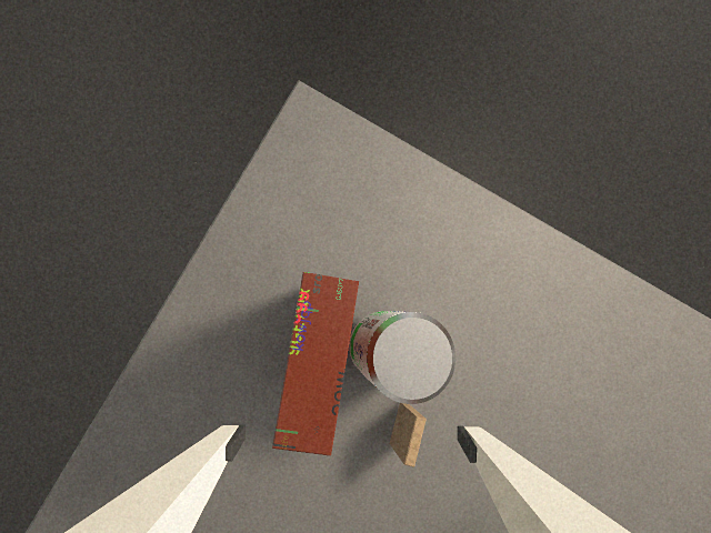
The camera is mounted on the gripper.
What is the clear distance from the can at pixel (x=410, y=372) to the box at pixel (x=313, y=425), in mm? 23 mm
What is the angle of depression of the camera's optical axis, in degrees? 81°
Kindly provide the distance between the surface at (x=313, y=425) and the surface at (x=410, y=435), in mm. 164 mm
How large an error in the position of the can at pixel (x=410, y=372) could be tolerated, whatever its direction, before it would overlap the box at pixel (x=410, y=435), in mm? 23 mm
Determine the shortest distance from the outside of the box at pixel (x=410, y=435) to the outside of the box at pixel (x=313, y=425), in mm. 80 mm
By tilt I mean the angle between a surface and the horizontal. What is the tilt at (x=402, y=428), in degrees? 90°
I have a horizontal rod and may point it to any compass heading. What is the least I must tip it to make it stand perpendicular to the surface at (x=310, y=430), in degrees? 90°
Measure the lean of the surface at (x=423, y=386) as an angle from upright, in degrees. 90°
